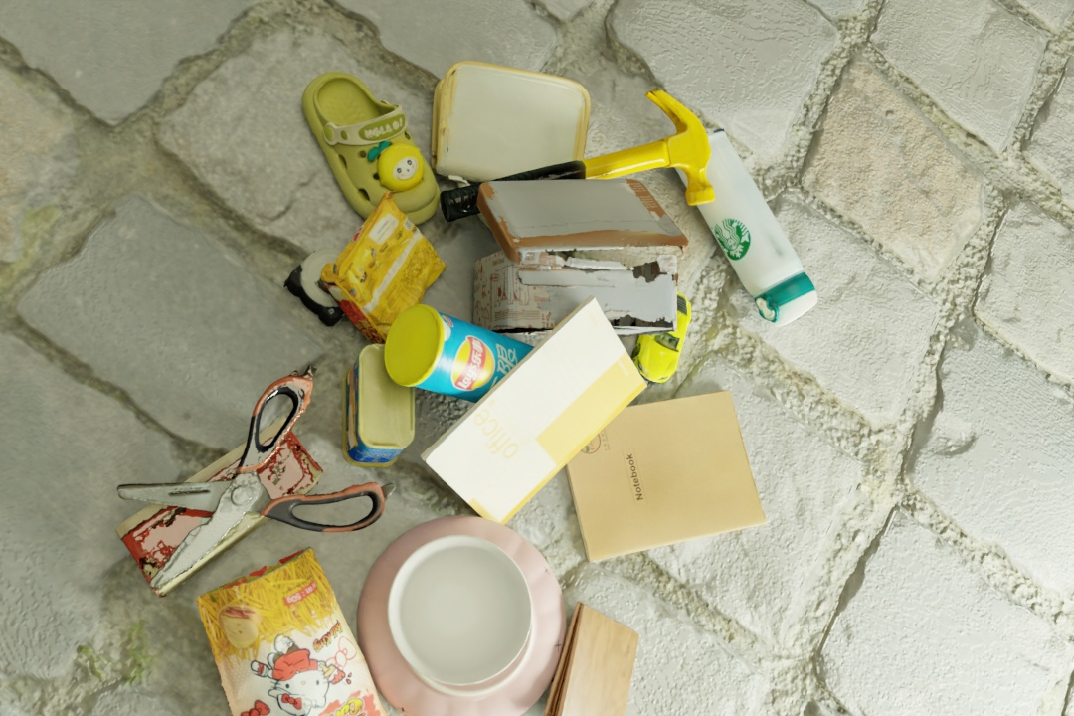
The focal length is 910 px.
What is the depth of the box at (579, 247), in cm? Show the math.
Edges: (476, 263), (678, 263)
Actual size parallel to the image plane ≈ 19.6 cm
Size in pixels = 678 - 476 = 202 px
Distance = focal length · actual size / size in pixels = 910 · 19.6 / 202 = 88.3 cm
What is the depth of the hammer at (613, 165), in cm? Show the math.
Edges: (440, 194), (707, 177)
Actual size parallel to the image plane ≈ 27.8 cm
Size in pixels = √((707 - 440)² + (194 - 177)²) = 268 px
Distance = focal length · actual size / size in pixels = 910 · 27.8 / 268 = 94.4 cm
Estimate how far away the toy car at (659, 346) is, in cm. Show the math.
Edges: (677, 292), (648, 381)
Actual size parallel to the image plane ≈ 9.9 cm
Size in pixels = √((677 - 648)² + (381 - 292)²) = 94 px
Distance = focal length · actual size / size in pixels = 910 · 9.9 / 94 = 95.8 cm
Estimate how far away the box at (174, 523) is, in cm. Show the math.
Edges: (137, 565), (304, 446)
Actual size parallel to the image plane ≈ 17.6 cm
Size in pixels = √((304 - 137)² + (565 - 446)²) = 205 px
Distance = focal length · actual size / size in pixels = 910 · 17.6 / 205 = 78.1 cm
